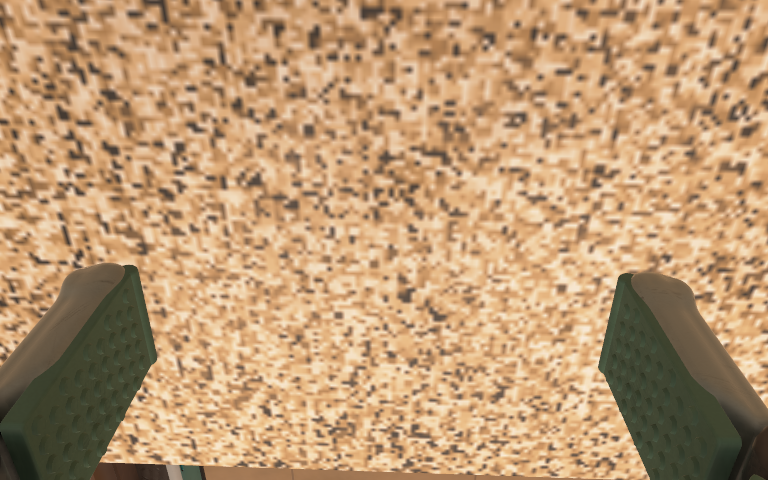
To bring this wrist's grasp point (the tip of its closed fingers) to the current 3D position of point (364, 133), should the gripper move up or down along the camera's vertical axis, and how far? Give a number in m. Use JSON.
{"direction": "up", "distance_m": 0.046}

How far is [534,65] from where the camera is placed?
17.0 cm

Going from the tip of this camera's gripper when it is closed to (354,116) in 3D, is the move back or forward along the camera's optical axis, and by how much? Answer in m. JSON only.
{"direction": "forward", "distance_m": 0.044}

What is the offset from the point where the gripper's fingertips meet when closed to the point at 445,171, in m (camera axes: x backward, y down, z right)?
(-0.052, -0.036, 0.019)

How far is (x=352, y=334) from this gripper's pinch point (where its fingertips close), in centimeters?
8.8

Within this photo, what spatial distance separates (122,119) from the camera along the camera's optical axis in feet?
0.599

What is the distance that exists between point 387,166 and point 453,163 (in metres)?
0.019

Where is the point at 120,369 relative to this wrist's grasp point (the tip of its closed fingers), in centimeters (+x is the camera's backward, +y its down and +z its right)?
(1.2, 0.9, -4.9)

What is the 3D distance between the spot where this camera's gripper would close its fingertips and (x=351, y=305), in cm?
8.0

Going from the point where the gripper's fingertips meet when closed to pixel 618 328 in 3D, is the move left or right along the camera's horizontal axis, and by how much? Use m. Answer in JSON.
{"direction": "right", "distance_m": 0.048}

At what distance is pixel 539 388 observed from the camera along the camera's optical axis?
0.232 meters

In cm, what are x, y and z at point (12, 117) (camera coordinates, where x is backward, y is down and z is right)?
(-18.4, -3.5, -10.7)

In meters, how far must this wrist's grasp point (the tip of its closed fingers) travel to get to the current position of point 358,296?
0.078

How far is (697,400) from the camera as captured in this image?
9.7cm

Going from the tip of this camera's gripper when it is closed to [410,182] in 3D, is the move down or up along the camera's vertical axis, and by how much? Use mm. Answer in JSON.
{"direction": "up", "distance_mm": 33}

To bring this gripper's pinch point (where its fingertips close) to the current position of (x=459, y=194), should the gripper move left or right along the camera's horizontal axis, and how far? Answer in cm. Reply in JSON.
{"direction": "right", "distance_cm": 2.4}

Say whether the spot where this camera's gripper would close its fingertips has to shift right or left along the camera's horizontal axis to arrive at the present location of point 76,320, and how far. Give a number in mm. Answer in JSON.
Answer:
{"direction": "left", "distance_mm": 52}

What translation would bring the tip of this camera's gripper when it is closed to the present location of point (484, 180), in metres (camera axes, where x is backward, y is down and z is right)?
(-0.053, -0.033, 0.031)

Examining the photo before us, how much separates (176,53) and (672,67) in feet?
0.433
